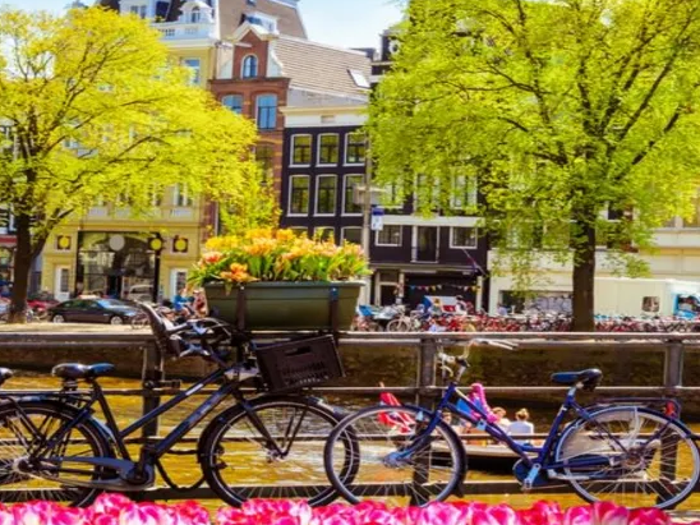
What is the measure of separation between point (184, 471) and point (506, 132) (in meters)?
20.9

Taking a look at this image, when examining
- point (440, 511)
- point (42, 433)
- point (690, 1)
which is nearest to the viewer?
point (440, 511)

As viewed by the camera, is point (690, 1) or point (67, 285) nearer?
point (690, 1)

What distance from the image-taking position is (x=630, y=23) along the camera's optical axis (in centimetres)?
2882

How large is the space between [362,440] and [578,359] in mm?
21078

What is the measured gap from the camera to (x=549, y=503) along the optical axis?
3.40 m

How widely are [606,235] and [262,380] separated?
22.4m

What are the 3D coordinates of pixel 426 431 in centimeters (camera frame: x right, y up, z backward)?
(35, -77, -755)

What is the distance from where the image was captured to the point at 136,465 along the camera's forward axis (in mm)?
7409

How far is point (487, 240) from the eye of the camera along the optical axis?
51.4 metres

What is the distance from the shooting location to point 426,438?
7548mm

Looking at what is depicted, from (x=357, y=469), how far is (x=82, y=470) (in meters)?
1.21

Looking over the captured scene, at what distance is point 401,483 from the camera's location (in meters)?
7.65

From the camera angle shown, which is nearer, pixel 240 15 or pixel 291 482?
pixel 291 482

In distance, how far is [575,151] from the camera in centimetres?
2912

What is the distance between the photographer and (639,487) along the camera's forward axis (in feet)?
25.0

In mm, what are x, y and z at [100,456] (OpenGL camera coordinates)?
(-1097, -856, -7418)

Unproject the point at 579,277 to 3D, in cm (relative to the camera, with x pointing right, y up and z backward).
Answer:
(414, -28, -2966)

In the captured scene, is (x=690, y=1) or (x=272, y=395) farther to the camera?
(x=690, y=1)

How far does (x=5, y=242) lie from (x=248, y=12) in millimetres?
12866

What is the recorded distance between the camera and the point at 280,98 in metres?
59.4

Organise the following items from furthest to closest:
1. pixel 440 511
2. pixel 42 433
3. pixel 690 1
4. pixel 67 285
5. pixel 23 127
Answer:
pixel 67 285 → pixel 23 127 → pixel 690 1 → pixel 42 433 → pixel 440 511

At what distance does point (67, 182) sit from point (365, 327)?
8.19 m
